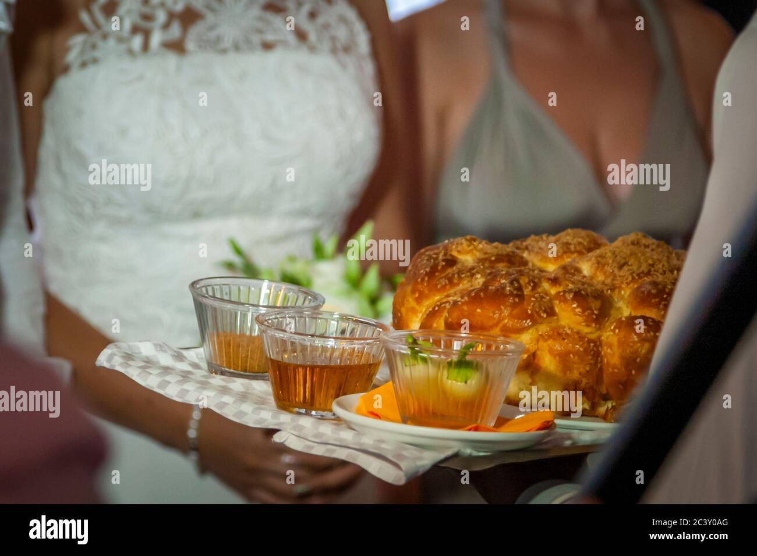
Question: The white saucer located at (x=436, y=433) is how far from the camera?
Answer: Around 0.632 m.

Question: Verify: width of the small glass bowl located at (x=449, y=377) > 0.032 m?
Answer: Yes.

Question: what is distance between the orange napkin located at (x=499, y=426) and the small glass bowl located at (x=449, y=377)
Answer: Around 0.049 m.

